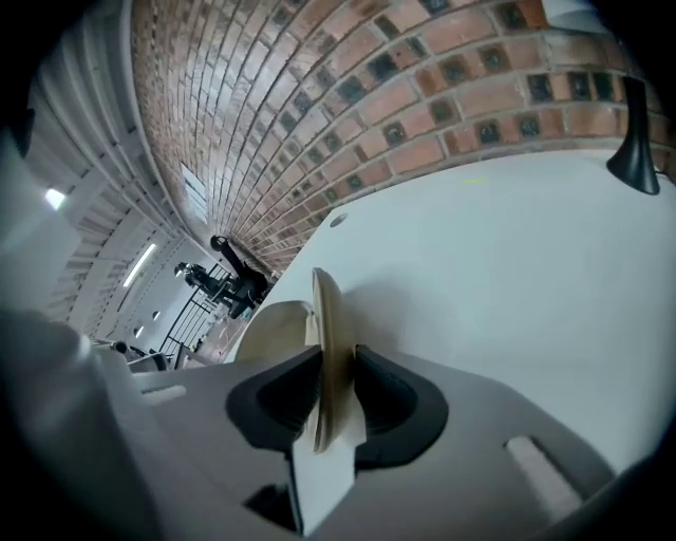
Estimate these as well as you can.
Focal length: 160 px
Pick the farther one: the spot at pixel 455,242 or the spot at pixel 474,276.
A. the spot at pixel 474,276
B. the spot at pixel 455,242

B

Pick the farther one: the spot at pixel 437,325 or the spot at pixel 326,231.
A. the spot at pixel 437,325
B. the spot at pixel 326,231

B

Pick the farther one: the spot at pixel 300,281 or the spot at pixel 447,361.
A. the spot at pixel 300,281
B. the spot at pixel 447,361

A

